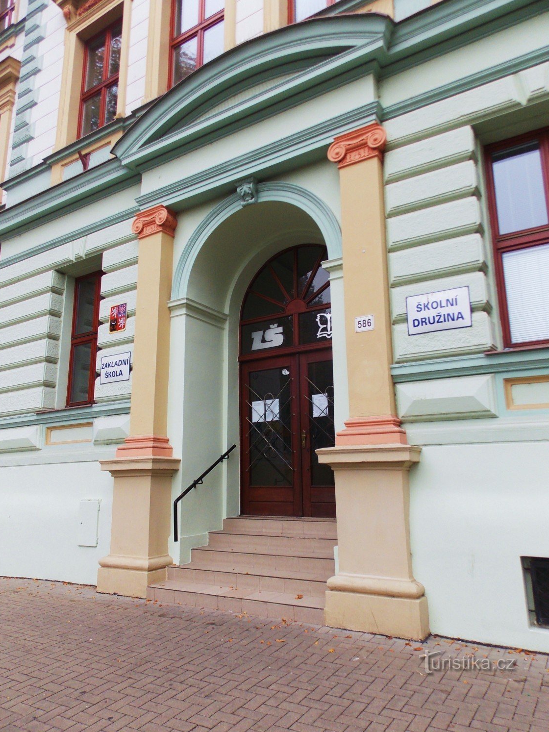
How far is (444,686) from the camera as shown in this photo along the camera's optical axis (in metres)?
3.50

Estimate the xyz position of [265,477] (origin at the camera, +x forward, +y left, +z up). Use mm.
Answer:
(7211, 120, -1477)

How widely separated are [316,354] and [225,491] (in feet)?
7.05

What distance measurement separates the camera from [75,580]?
6993 millimetres

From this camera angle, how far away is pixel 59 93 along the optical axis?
940 cm

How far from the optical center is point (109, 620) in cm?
523

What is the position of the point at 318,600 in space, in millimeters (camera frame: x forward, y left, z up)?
(5016, -407, -2153)

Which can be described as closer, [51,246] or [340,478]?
[340,478]

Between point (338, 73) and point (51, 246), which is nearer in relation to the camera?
point (338, 73)

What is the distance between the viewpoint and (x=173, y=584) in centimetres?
600

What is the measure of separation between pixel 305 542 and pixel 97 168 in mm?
6023

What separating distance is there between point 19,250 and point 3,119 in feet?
12.0

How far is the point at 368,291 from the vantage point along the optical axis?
5.24m

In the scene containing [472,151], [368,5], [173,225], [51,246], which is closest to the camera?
[472,151]

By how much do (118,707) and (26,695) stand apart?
27.7 inches

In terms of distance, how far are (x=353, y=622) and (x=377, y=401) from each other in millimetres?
1894

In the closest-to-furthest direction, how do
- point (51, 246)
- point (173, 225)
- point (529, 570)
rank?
point (529, 570)
point (173, 225)
point (51, 246)

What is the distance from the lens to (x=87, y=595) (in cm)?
632

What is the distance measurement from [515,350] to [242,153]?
3.93 metres

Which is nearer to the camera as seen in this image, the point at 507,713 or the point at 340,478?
the point at 507,713

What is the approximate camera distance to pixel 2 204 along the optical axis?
10451 millimetres

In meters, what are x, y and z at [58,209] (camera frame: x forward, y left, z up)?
(8.57, 3.42, 2.48)

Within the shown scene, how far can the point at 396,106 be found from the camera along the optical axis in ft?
18.1
